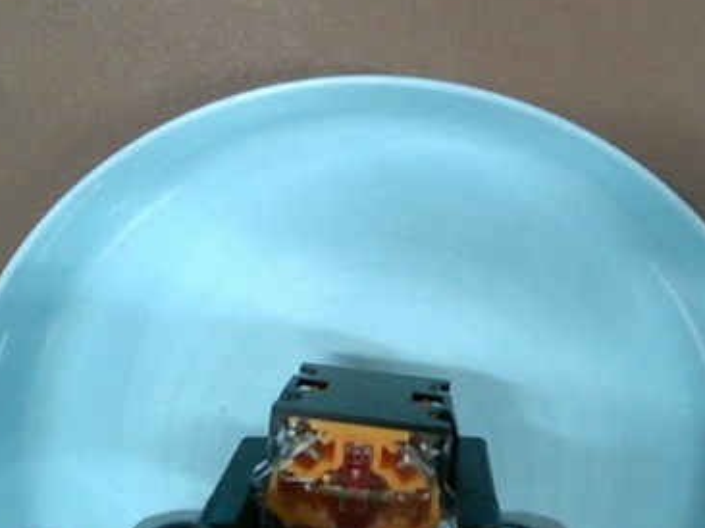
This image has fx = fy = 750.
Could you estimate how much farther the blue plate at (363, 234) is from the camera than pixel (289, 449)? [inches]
about 1.2 inches
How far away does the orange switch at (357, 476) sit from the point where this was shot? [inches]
about 5.1 inches
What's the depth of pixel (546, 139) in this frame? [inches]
about 5.9 inches
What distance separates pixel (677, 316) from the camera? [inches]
about 6.2 inches
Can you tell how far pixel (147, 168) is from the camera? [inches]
about 6.2 inches
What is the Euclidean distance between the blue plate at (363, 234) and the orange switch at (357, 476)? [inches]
about 2.1 inches
